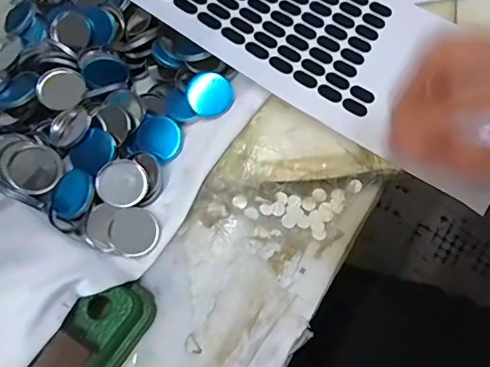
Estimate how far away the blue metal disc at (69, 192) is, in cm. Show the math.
Edges: (73, 168), (73, 220)
Real size ≈ 3.4 cm
Size in the image = 220 - 168 = 52 px
Focal length ≈ 460 px
Distance = focal length × real size / size in the image = 460 × 3.4 / 52 = 30.1 cm
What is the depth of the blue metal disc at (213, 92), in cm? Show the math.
Edges: (185, 95), (234, 95)
Real size ≈ 3.3 cm
Size in the image = 234 - 185 = 49 px
Distance = focal length × real size / size in the image = 460 × 3.3 / 49 = 31.0 cm
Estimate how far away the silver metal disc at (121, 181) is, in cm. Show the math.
Edges: (95, 184), (148, 184)
Real size ≈ 3.5 cm
Size in the image = 148 - 95 = 53 px
Distance = focal length × real size / size in the image = 460 × 3.5 / 53 = 30.4 cm
